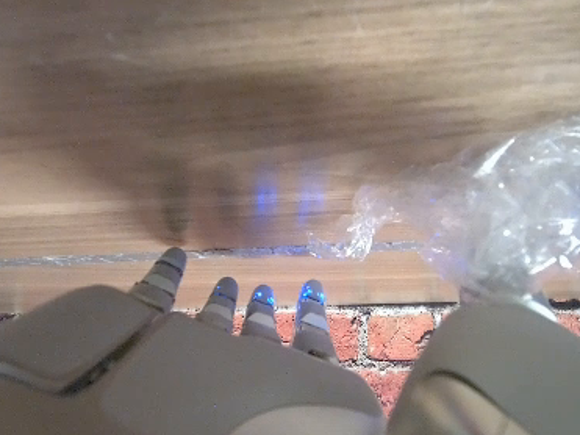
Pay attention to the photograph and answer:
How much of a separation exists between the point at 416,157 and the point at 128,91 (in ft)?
0.271

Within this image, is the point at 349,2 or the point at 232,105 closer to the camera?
the point at 349,2

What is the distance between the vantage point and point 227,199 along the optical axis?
14.6cm

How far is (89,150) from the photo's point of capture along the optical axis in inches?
4.44

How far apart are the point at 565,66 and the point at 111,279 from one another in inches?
12.40

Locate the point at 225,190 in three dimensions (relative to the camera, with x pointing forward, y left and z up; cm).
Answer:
(13.8, 2.5, 0.9)

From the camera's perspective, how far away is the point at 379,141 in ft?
0.354

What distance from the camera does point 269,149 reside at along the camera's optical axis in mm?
112

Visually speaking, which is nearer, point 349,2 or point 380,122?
point 349,2

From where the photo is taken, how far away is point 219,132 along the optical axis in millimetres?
103

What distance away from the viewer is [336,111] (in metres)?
0.095

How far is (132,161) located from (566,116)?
0.129m

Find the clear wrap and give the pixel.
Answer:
[543,180]

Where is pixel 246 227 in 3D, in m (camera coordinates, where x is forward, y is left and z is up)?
(0.180, 0.022, -0.005)

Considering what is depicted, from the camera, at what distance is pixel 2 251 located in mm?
214

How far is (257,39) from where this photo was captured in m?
0.075

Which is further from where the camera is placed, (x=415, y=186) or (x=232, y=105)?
(x=415, y=186)

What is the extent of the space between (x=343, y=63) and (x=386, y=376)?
0.425 meters
